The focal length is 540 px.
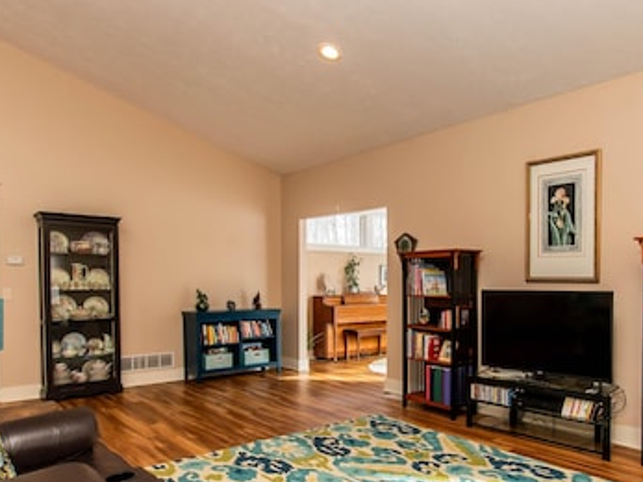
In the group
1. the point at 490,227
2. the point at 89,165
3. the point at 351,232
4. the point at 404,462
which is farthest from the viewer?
the point at 351,232

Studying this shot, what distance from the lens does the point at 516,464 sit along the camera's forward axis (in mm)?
3319

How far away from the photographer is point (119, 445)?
4.19 m

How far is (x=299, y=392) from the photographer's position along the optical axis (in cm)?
587

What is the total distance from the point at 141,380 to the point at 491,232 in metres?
4.41

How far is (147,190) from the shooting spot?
6772 mm

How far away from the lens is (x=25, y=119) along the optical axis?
6.13 m

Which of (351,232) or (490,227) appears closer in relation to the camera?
(490,227)

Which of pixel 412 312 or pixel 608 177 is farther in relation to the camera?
pixel 412 312

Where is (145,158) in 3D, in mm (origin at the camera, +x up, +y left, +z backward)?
(917, 1981, -6773)

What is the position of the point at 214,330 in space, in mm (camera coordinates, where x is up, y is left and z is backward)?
(-1129, 1275, -6780)

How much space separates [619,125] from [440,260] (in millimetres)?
1958

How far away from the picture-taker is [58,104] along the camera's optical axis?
6.31 metres

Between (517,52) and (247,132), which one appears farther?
(247,132)

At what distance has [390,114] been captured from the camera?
5176 mm

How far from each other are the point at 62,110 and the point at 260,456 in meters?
4.46

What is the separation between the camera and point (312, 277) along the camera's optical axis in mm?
9067

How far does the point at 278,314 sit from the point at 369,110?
319cm

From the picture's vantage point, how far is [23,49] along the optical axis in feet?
20.0

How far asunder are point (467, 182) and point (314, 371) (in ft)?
11.6

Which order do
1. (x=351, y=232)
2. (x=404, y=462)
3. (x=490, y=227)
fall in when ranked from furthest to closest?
(x=351, y=232), (x=490, y=227), (x=404, y=462)

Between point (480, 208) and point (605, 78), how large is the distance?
147 cm

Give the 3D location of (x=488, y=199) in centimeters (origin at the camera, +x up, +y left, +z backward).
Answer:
(37, -152, -474)
